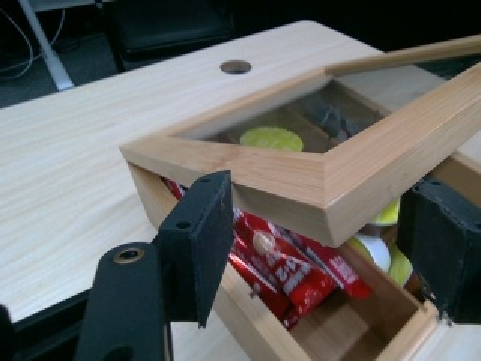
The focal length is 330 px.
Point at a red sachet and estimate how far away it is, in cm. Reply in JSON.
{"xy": [304, 282], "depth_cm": 18.8}
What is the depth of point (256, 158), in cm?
12.9
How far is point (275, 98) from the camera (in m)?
0.309
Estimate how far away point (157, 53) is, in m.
1.107
